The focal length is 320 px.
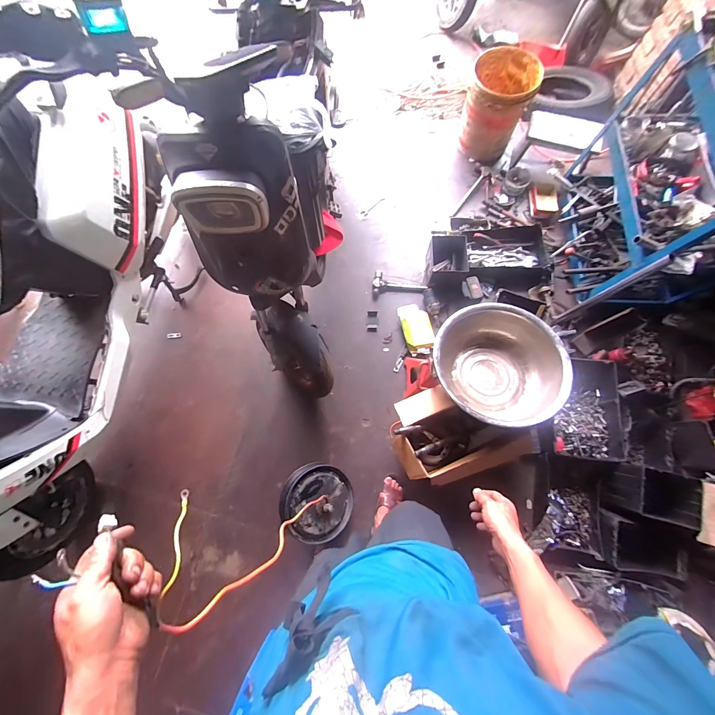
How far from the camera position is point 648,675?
0.258 meters

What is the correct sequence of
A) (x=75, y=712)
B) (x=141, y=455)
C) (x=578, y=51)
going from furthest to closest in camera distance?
1. (x=578, y=51)
2. (x=141, y=455)
3. (x=75, y=712)

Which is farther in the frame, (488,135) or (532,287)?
(488,135)

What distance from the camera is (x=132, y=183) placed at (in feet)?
3.750

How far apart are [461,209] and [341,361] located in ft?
3.297

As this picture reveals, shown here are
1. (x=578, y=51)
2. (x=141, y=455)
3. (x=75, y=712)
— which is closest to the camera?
(x=75, y=712)

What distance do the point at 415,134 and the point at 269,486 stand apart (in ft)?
6.730

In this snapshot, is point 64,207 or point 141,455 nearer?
point 64,207

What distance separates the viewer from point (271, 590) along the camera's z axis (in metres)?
1.205

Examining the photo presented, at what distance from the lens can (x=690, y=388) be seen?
3.588 feet

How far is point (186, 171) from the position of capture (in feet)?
1.980

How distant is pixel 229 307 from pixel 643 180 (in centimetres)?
172.0

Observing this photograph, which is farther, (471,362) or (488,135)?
(488,135)

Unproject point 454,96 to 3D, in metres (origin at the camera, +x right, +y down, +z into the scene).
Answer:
(0.589, -1.589, 1.940)

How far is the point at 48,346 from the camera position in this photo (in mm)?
1107

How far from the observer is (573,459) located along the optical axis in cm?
116.5

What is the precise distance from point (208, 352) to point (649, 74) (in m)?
2.042

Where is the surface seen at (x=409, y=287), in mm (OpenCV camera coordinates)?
(241, -322, 1474)

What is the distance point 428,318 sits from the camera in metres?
1.354

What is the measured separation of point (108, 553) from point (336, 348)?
1160 millimetres

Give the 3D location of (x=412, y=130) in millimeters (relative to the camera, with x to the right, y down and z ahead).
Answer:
(326, -1338, 1880)

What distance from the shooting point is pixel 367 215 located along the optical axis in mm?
1628

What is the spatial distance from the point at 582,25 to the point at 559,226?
1247 millimetres
